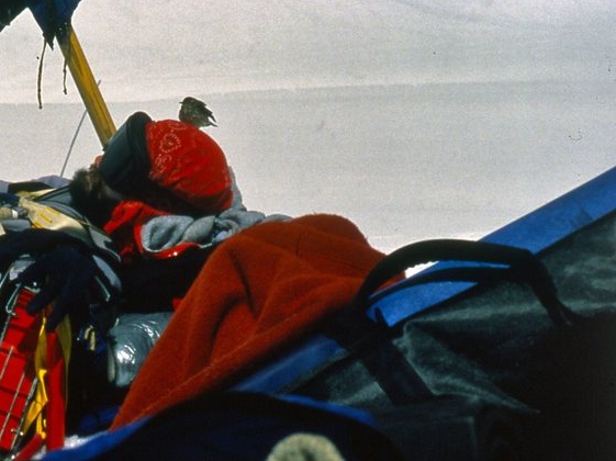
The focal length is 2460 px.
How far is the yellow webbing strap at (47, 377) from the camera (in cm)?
405.3
